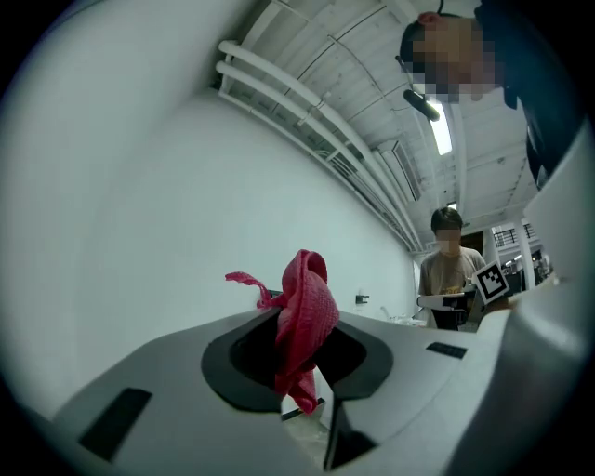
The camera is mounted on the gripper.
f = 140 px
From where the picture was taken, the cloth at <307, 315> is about 3.0 in away.
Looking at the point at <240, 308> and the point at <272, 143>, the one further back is the point at <272, 143>.
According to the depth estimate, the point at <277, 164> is 43.2 in from the camera.
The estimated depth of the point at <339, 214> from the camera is 59.6 in.
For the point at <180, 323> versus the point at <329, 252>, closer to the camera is the point at <180, 323>.
